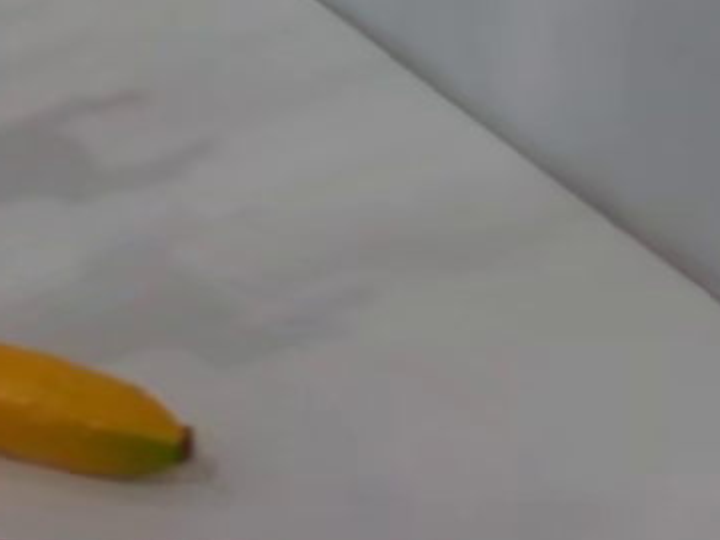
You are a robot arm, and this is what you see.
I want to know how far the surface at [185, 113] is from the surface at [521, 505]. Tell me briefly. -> roughly 34.1 cm
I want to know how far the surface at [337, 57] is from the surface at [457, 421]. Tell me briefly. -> roughly 32.7 cm
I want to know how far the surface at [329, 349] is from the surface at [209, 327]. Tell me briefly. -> roughly 5.7 cm
